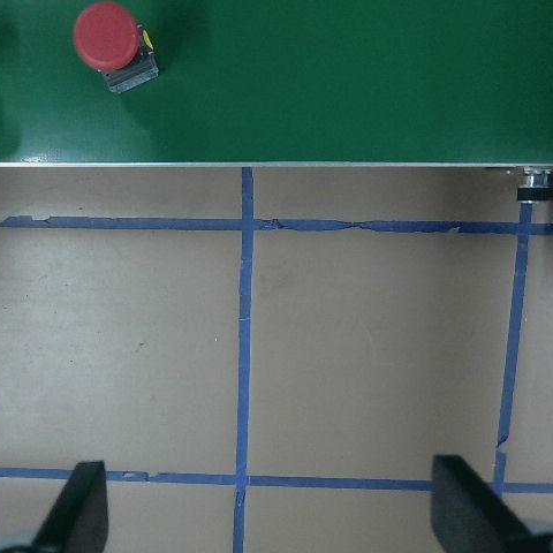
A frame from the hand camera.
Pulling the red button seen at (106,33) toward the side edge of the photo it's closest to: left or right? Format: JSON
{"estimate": "left"}
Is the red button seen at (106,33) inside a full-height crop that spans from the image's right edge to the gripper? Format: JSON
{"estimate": "no"}
